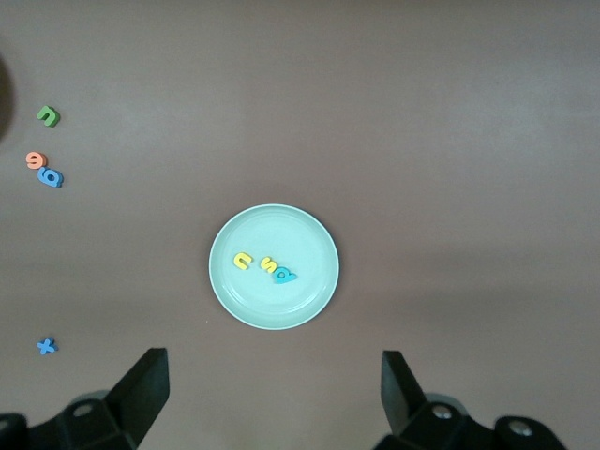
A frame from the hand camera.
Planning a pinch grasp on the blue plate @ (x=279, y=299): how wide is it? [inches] 7.8 in.
